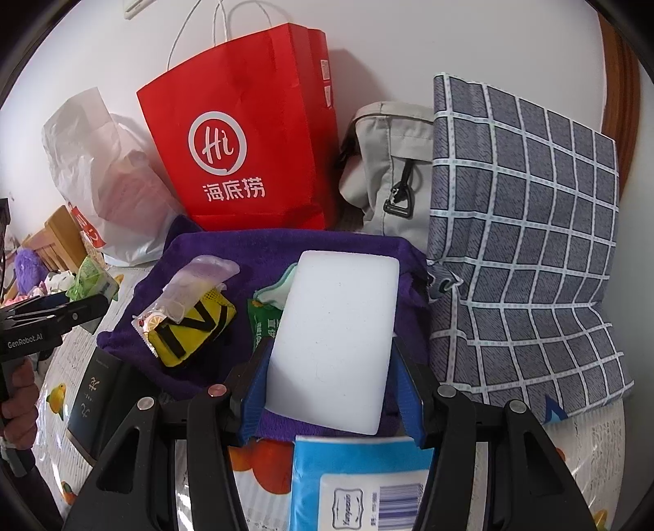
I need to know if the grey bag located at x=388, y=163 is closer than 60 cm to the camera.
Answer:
Yes.
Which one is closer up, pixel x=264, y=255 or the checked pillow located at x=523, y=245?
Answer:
The checked pillow located at x=523, y=245 is nearer.
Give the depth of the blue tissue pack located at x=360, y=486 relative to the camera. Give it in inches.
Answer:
It's 4.1 in away.
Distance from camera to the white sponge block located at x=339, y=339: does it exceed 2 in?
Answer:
Yes.
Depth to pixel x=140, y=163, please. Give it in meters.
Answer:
0.299 m or so.
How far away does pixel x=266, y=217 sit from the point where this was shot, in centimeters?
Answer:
31.0 cm.
